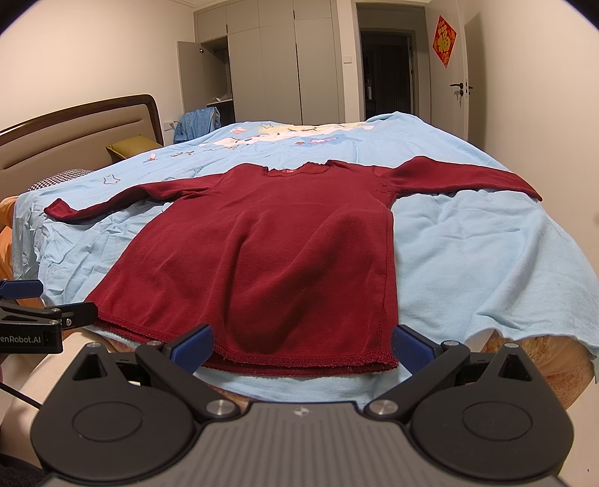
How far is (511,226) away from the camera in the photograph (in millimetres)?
322

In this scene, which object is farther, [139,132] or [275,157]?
[139,132]

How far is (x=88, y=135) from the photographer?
139.3 centimetres

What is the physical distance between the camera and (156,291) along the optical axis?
10.90 inches

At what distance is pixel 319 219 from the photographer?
0.368 meters

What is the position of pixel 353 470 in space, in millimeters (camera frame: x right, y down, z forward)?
(10, 42, 44)

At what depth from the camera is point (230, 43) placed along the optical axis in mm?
2434

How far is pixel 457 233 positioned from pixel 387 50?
440.4 centimetres

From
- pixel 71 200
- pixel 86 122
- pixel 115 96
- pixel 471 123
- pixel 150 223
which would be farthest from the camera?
pixel 471 123

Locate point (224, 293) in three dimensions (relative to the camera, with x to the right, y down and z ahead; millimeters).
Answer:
(-75, 31, 260)

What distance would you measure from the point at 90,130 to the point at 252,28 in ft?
7.049

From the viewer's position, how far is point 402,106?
11.830 feet

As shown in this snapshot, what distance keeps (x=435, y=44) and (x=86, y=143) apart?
3.151 meters

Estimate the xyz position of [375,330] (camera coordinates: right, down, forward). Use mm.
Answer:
(62, 59, 227)

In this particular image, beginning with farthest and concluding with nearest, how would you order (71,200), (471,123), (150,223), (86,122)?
(471,123), (86,122), (71,200), (150,223)

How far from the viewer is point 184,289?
0.273 meters

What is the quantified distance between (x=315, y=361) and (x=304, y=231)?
0.177 m

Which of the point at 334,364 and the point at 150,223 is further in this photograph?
the point at 150,223

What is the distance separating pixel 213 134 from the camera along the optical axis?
162.9 centimetres

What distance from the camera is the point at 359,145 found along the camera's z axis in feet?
2.695

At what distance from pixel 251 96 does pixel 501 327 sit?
329.5 centimetres

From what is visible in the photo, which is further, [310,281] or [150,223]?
[150,223]

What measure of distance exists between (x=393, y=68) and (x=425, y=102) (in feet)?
2.572
